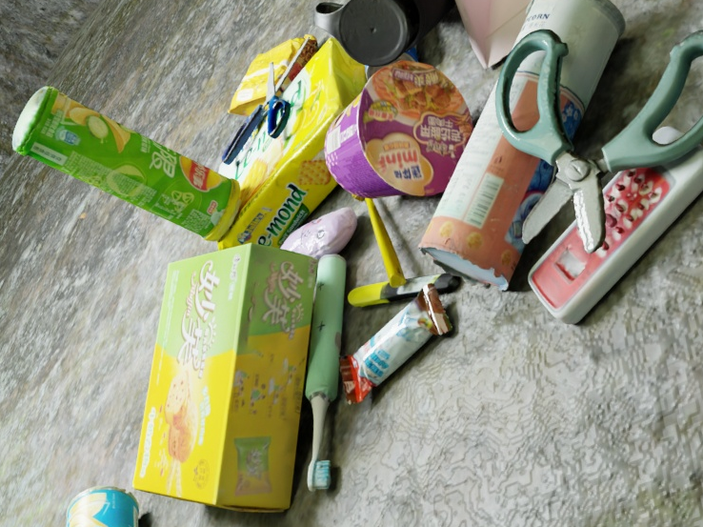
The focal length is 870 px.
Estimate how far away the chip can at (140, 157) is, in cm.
87.1
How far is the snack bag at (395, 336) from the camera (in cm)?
66.1
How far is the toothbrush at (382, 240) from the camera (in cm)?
76.5
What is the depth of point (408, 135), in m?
0.699
